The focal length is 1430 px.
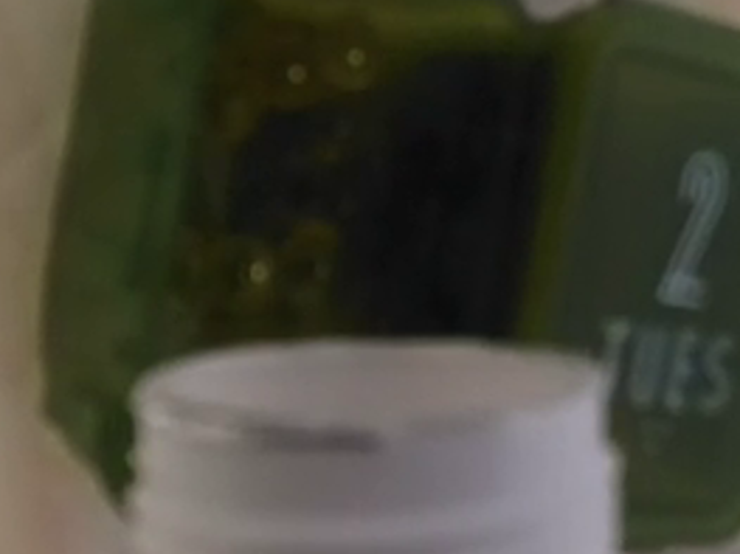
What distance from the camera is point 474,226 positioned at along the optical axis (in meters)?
0.104

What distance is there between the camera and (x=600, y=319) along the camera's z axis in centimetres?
10.4

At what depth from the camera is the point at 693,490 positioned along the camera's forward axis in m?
0.112

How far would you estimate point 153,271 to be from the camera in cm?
9.1

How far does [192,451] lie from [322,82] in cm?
3.7

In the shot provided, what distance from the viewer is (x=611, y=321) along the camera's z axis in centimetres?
10.4

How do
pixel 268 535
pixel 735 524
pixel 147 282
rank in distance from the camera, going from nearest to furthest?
pixel 268 535 < pixel 147 282 < pixel 735 524

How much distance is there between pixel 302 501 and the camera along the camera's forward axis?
0.206 ft

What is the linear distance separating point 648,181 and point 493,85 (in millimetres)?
13

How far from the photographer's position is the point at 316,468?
0.205 feet

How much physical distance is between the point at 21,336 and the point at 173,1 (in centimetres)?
3.1

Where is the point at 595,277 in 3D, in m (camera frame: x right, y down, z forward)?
(0.016, 0.000, 0.103)

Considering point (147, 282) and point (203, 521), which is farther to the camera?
point (147, 282)

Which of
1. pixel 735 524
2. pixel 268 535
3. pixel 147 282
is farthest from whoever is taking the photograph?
pixel 735 524

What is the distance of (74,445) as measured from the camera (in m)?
0.095

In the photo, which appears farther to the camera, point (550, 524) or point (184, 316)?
point (184, 316)

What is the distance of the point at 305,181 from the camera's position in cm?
9.6

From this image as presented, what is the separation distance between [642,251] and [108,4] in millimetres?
43

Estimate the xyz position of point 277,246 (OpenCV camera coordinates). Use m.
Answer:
(-0.006, -0.002, 0.096)

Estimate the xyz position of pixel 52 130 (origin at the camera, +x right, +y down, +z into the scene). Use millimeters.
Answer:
(-24, -11, 105)

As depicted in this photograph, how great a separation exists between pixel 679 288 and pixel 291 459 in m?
0.053
